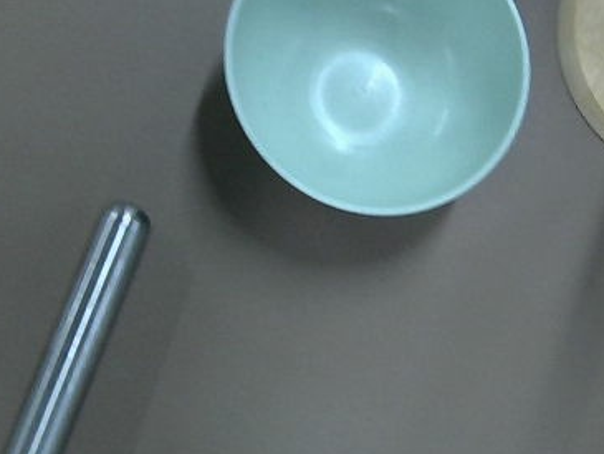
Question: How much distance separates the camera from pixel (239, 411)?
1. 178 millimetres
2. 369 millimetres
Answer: 2.

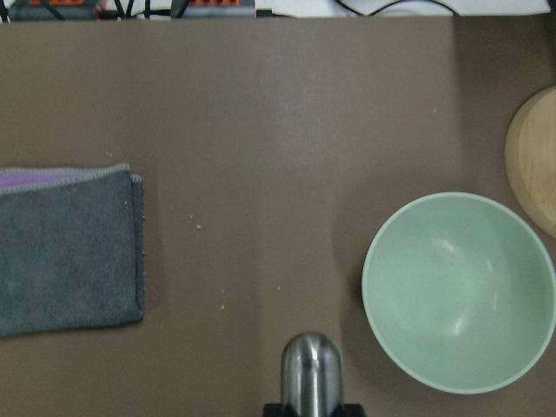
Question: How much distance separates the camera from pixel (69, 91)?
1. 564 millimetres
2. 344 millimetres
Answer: 2.

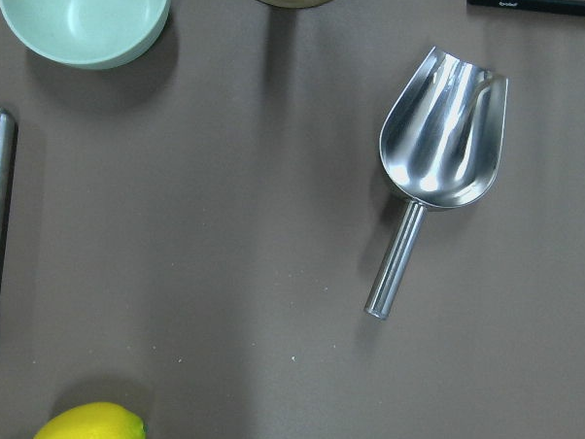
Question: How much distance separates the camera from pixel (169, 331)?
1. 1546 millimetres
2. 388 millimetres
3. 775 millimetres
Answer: 2.

